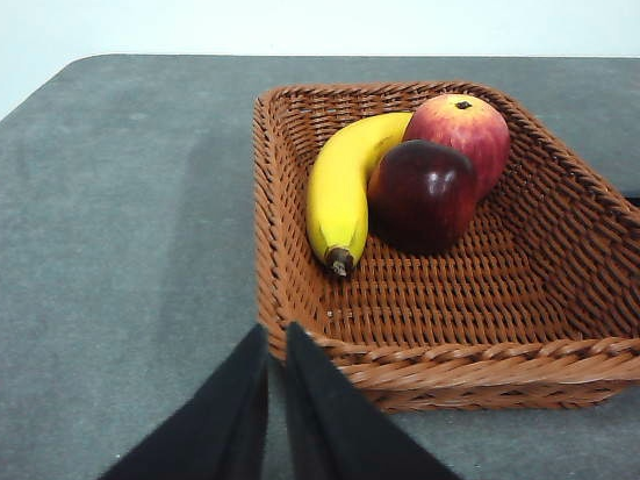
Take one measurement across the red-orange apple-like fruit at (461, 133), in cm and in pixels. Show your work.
Real span ≈ 6.7 cm
Edges: (424, 103), (503, 167)
Span in pixels = sqrt((503 - 424)^2 + (167 - 103)^2) = 102 px
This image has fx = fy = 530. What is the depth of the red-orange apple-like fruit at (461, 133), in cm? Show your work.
Depth = focal length * real span / span in pixels = 530 * 6.7 / 102 = 34.8 cm
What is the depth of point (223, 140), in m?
0.493
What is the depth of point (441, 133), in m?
0.335
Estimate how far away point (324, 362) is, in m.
0.100
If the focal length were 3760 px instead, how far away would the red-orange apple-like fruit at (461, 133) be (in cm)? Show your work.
Depth = focal length * real span / span in pixels = 3760 * 6.7 / 102 = 247.0 cm
